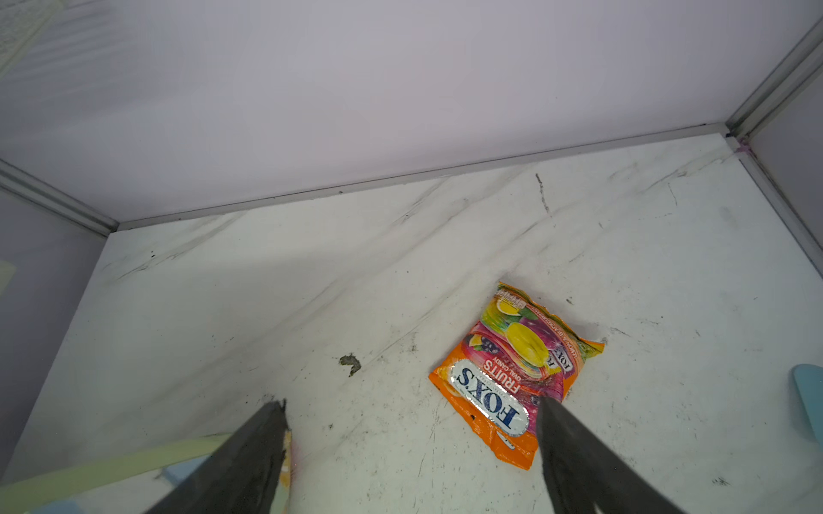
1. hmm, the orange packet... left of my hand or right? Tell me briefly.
Confirmed: right.
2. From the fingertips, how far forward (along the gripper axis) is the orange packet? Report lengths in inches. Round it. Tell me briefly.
About 7 inches, forward only.
